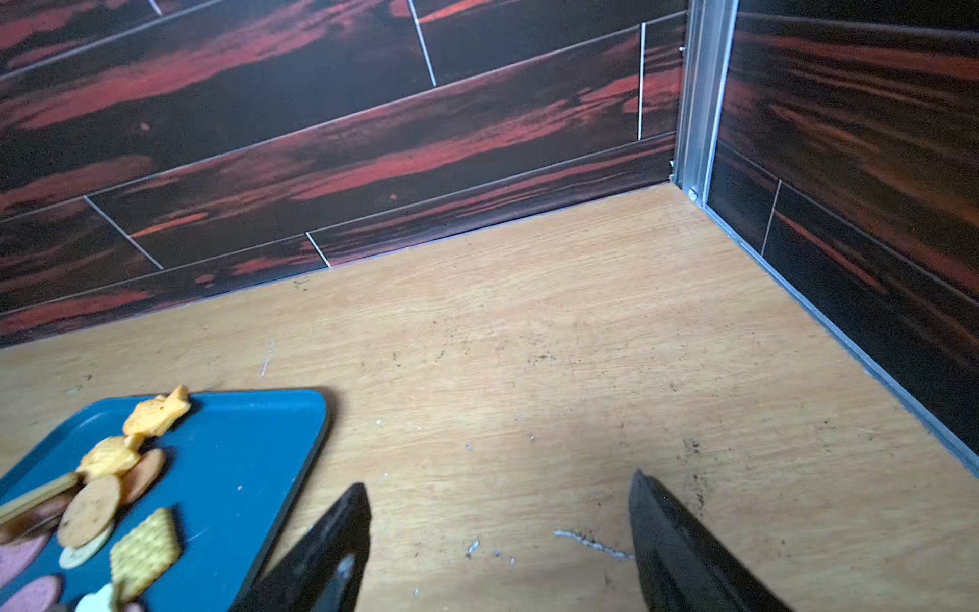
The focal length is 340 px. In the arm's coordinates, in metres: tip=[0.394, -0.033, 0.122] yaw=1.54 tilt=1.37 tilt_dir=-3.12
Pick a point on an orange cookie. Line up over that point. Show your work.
Orange cookie: pixel (144, 473)
Where the gripper would land: (549, 609)
Gap right in the image ~ -0.307 m
Gap up in the image ~ 0.086 m
Image right, in the arm's axes = (cos(yaw), sin(yaw)) = (cos(1.54), sin(1.54)) = (0.031, 1.000)
Image up, in the arm's axes = (-sin(yaw), cos(yaw)) = (-1.000, 0.031)
Move = gap right * image right + gap up * image up = -0.307 * (0.031, 1.000) + 0.086 * (-1.000, 0.031) = (-0.096, -0.304) m
Target = tip + move = (0.394, -0.033) + (-0.096, -0.304) = (0.298, -0.337) m
Distance to move = sqrt((-0.096)**2 + (-0.304)**2) = 0.319 m
Lined up before the move (within 0.02 m)? 0.319 >= 0.02, so no
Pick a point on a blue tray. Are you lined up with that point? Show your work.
Blue tray: pixel (239, 449)
Where the gripper would land: (549, 609)
Gap right in the image ~ -0.238 m
Gap up in the image ~ 0.101 m
Image right, in the arm's axes = (cos(yaw), sin(yaw)) = (cos(1.54), sin(1.54)) = (0.031, 1.000)
Image up, in the arm's axes = (-sin(yaw), cos(yaw)) = (-1.000, 0.031)
Move = gap right * image right + gap up * image up = -0.238 * (0.031, 1.000) + 0.101 * (-1.000, 0.031) = (-0.108, -0.235) m
Target = tip + move = (0.394, -0.033) + (-0.108, -0.235) = (0.286, -0.268) m
Distance to move = sqrt((-0.108)**2 + (-0.235)**2) = 0.259 m
Lined up (within 0.02 m)? 0.259 >= 0.02, so no
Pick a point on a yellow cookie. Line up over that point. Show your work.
Yellow cookie: pixel (154, 415)
Where the gripper would land: (549, 609)
Gap right in the image ~ -0.330 m
Gap up in the image ~ 0.131 m
Image right, in the arm's axes = (cos(yaw), sin(yaw)) = (cos(1.54), sin(1.54)) = (0.031, 1.000)
Image up, in the arm's axes = (-sin(yaw), cos(yaw)) = (-1.000, 0.031)
Move = gap right * image right + gap up * image up = -0.330 * (0.031, 1.000) + 0.131 * (-1.000, 0.031) = (-0.141, -0.326) m
Target = tip + move = (0.394, -0.033) + (-0.141, -0.326) = (0.253, -0.359) m
Distance to move = sqrt((-0.141)**2 + (-0.326)**2) = 0.355 m
Lined up before the move (within 0.02 m)? 0.355 >= 0.02, so no
